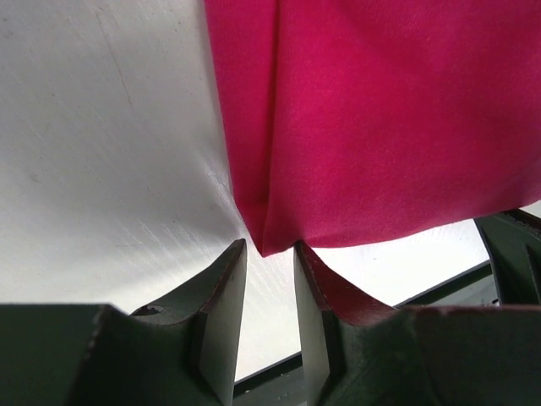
Prompt: Let me know whether the point at x=24, y=183 is farther from the camera than 0.062m. (Y/N)
Response: Y

Prompt: Let me know whether the point at x=329, y=168 is farther from the camera than 0.097m. (Y/N)
Response: Y

Prompt: Let me know whether the point at x=327, y=51 is farther from the camera than 0.2m. (Y/N)
Response: N

Prompt: Let me know whether the point at x=191, y=128 is farther from the camera than 0.2m. (Y/N)
Response: N

